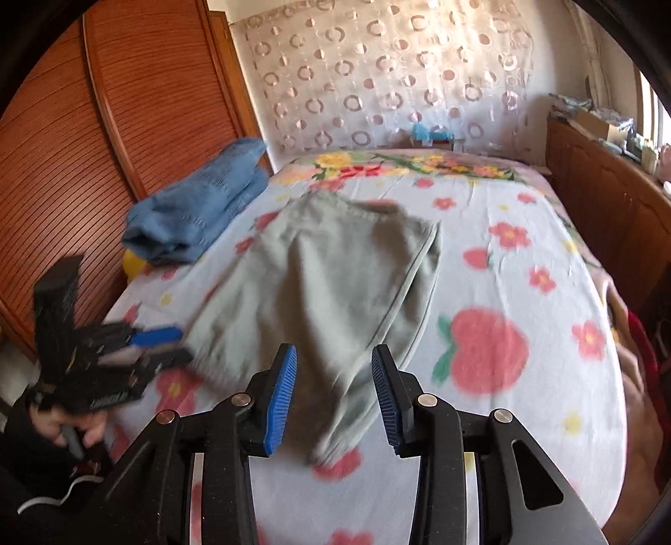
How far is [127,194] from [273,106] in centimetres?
165.1

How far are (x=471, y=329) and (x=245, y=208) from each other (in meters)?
0.403

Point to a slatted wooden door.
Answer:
(105,126)

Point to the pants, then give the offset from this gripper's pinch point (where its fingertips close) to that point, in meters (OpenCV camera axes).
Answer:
[327, 285], offset (-0.008, -0.040, 0.136)

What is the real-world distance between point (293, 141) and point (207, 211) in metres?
2.008

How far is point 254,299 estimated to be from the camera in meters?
0.274

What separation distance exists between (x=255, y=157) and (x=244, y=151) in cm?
2.8

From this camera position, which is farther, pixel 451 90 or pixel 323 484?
pixel 451 90

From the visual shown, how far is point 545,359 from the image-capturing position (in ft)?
0.569

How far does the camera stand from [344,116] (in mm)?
1715

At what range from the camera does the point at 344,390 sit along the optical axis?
0.180 m

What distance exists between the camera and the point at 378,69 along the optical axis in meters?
1.360

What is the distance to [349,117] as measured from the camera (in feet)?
5.606

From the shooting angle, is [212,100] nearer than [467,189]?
No

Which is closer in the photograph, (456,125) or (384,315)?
(384,315)

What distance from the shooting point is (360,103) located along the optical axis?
5.268ft

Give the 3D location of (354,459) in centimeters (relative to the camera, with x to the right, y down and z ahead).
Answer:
(1.4, 12.2, 15.9)

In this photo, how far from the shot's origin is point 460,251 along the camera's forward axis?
285 millimetres

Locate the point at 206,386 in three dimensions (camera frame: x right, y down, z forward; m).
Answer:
(-0.116, 0.088, 0.206)
